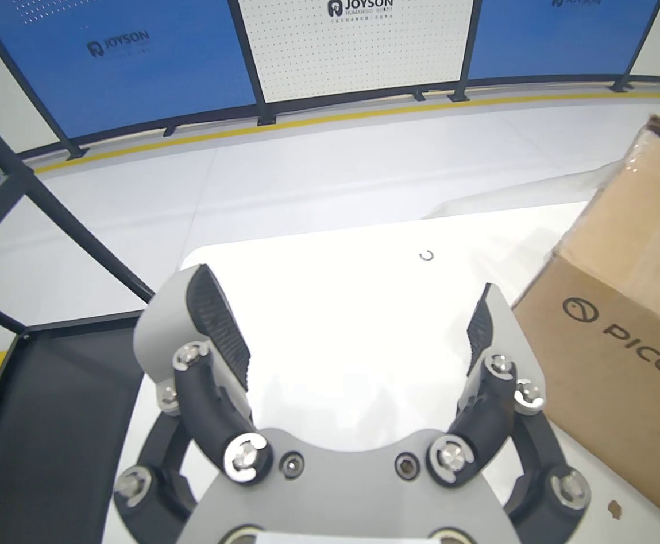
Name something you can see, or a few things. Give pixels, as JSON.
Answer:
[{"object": "tiny ring", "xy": [427, 255]}]

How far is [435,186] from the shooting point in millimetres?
1393

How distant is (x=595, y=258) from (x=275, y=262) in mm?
330

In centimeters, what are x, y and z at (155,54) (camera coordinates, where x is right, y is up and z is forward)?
(-110.5, 137.1, 170.6)

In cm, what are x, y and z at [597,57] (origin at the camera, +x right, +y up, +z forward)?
(204.5, 167.1, 175.9)

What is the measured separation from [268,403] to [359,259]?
201 millimetres

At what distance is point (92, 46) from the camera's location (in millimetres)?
1619

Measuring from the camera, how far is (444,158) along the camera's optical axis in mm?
1535

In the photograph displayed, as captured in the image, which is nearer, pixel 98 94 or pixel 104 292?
pixel 104 292

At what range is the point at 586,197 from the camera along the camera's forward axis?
122.9cm

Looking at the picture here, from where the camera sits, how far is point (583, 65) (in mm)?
1811

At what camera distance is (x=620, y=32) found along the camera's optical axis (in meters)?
1.602

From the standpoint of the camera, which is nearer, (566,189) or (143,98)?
(566,189)

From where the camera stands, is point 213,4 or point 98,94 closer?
point 213,4

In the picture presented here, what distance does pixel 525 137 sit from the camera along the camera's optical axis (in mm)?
1588

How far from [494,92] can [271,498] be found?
2.764m

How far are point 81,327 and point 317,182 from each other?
3.979 ft

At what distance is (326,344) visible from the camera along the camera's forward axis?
30.2cm
